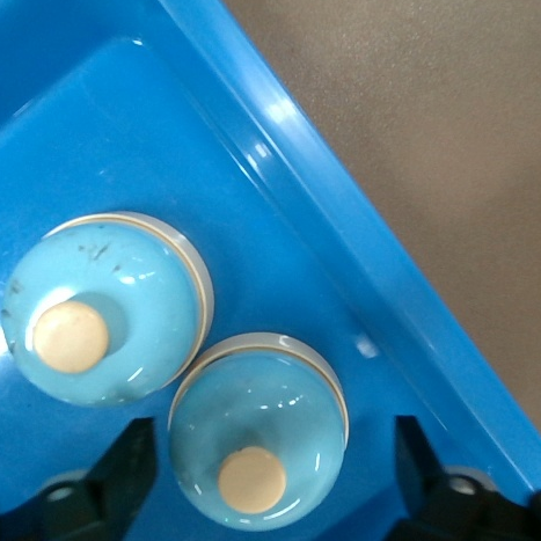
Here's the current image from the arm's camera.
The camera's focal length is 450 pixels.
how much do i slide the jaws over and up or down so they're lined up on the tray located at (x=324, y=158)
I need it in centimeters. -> right: 1.7, up: 9.4
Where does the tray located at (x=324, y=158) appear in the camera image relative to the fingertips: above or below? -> above
